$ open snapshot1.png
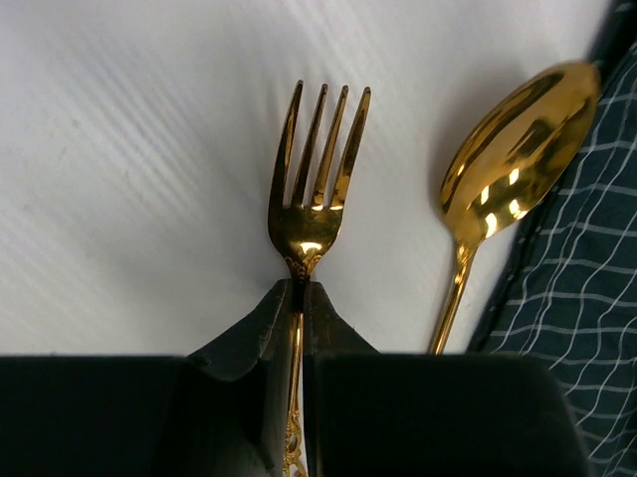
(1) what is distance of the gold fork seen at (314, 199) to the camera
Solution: 5.0 inches.
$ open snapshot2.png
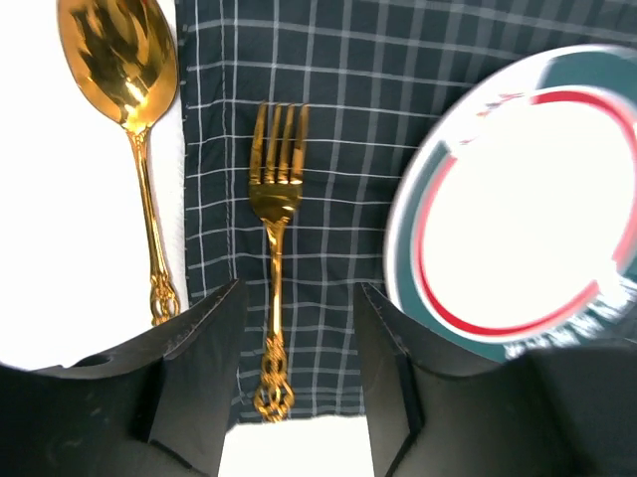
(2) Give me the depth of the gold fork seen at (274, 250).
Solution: 8.3 inches.
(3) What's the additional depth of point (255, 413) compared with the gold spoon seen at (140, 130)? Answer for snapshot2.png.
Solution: 3.0 inches.
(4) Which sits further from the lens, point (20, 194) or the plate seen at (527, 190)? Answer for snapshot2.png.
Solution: The plate seen at (527, 190).
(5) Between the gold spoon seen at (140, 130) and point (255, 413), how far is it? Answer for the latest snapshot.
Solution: 7.2 inches.
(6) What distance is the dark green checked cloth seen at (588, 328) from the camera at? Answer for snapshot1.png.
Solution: 6.9 inches.
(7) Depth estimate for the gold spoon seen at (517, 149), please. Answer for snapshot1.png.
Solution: 4.4 inches.
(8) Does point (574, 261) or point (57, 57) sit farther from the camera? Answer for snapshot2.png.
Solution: Point (574, 261).
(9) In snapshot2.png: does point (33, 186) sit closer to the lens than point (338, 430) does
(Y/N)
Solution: Y.
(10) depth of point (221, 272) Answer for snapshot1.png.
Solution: 5.6 inches.
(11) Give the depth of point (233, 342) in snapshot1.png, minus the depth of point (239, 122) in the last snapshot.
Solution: -3.8 inches.
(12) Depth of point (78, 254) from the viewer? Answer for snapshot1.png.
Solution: 5.2 inches.
